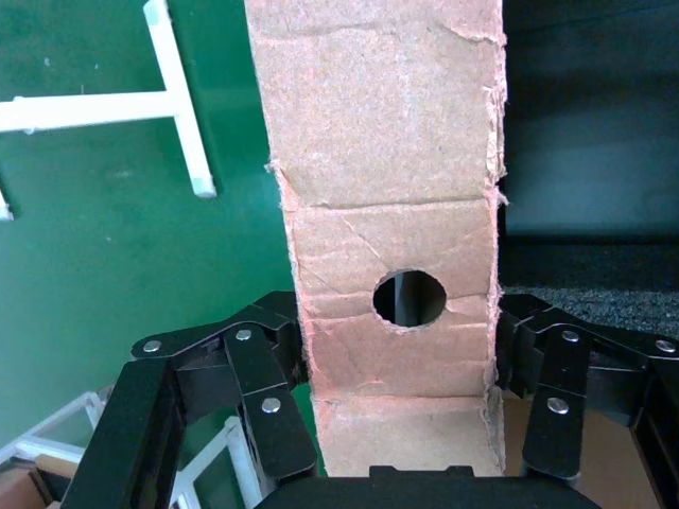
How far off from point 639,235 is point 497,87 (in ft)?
1.123

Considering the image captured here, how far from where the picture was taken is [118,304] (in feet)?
5.354

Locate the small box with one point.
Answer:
[390,158]

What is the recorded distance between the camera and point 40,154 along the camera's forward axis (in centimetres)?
145.2

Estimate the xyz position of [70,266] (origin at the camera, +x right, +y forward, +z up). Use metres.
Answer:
(-0.942, 1.649, -0.043)

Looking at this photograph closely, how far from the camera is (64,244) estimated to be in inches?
63.27

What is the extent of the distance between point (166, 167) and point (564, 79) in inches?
43.94

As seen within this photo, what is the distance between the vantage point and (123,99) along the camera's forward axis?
1127 millimetres

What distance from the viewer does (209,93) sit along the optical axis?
43.50 inches

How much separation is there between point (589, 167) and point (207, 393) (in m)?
0.357

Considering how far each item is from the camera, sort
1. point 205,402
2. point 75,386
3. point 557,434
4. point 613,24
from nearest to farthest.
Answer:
point 557,434
point 205,402
point 613,24
point 75,386

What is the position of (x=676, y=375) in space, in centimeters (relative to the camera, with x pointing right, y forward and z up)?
(7.8, 10.2, -2.8)

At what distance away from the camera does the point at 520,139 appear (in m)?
0.377

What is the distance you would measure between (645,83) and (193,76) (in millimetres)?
1004

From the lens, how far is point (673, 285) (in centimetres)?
30.1

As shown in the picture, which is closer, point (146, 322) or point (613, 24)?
point (613, 24)

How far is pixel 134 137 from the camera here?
1.258 metres

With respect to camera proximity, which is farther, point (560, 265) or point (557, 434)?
point (560, 265)
